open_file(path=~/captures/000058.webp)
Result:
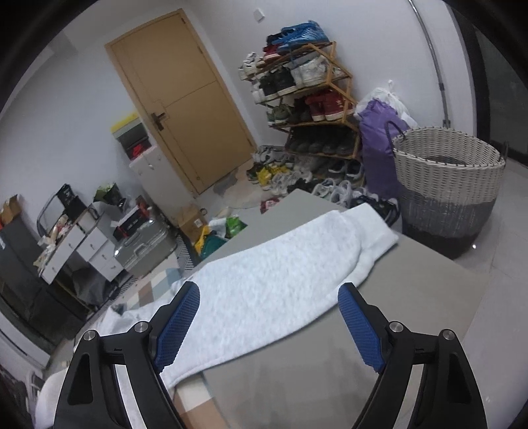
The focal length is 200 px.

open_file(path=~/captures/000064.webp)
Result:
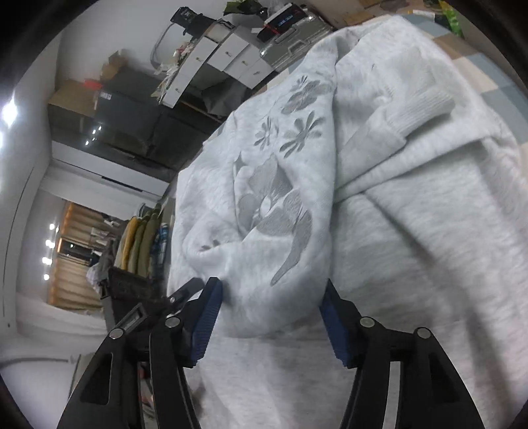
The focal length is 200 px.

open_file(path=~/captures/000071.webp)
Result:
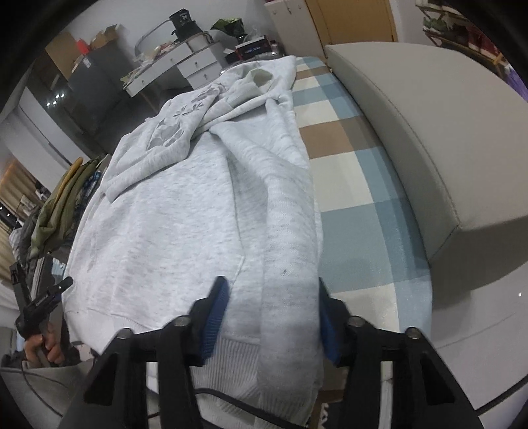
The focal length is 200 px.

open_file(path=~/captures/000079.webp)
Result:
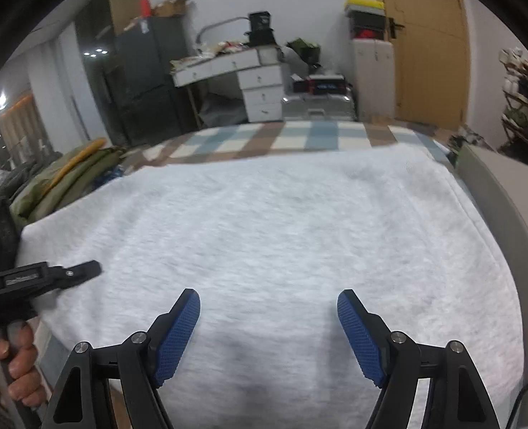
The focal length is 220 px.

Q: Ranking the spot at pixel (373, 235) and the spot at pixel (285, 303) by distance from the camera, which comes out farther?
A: spot at pixel (373, 235)
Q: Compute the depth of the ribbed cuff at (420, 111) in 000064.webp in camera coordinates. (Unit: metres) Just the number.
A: 0.10
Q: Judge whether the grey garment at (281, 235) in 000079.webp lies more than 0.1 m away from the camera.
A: Yes
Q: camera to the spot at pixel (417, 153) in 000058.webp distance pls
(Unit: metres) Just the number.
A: 0.60
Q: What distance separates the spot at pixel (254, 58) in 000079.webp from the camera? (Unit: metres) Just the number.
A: 1.29
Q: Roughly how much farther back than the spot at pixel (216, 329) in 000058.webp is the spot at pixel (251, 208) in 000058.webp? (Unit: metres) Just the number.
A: 1.13
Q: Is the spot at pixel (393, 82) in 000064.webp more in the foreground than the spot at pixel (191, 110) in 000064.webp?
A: Yes
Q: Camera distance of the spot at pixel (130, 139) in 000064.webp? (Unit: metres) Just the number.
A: 1.76
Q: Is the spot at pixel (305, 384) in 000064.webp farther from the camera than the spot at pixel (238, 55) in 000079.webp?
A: No
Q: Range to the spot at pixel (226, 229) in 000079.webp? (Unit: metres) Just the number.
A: 0.20
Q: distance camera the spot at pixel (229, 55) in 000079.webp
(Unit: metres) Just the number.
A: 1.30
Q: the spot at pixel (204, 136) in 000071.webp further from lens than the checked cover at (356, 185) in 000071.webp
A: Yes
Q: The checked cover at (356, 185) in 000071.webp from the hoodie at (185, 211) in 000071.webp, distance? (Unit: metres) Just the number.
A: 0.17
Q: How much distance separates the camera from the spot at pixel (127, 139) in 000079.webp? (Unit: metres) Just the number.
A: 2.09
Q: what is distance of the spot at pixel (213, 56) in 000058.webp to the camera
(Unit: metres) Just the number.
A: 1.45
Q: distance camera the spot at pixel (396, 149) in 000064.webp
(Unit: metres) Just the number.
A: 0.11
